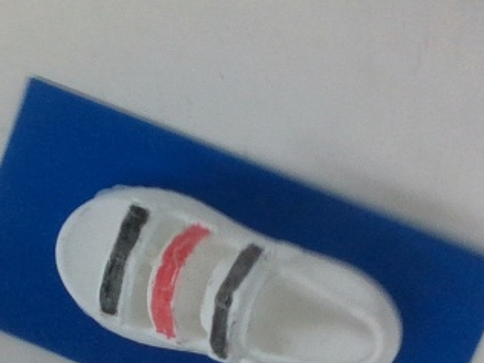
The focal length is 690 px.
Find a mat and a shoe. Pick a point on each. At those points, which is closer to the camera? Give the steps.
Mat: pixel (43, 193), depth ≈ 26.6 cm
Shoe: pixel (219, 293), depth ≈ 22.4 cm
Depths: 22.4 < 26.6
Closer to the camera: shoe
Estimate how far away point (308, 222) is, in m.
0.257
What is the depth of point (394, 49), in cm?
25.2
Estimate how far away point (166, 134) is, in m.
0.260
